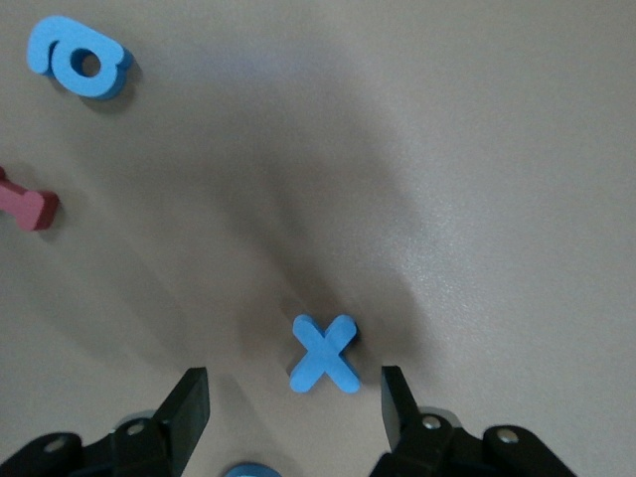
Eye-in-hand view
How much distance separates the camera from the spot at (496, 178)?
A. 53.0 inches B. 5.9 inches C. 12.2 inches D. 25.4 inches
B
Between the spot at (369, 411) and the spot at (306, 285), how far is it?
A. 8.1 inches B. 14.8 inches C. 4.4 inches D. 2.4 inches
D
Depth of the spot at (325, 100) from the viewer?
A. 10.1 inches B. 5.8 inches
B
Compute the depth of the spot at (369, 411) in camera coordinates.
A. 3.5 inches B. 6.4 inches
B
